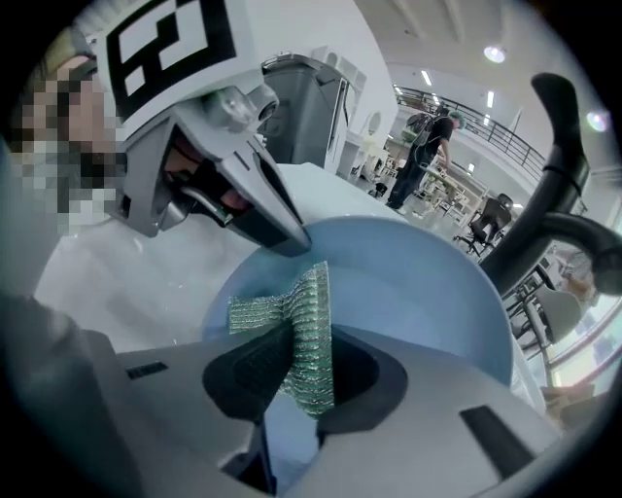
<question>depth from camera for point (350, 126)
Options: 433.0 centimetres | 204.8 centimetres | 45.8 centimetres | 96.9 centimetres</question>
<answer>204.8 centimetres</answer>
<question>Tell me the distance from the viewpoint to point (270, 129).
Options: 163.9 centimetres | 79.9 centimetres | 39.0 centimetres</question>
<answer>79.9 centimetres</answer>
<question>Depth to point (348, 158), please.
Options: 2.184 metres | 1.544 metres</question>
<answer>2.184 metres</answer>
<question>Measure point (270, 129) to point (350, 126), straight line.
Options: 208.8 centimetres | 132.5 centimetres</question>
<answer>208.8 centimetres</answer>
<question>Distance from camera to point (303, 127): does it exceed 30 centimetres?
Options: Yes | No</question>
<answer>Yes</answer>
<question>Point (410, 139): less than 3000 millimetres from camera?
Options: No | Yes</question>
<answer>Yes</answer>
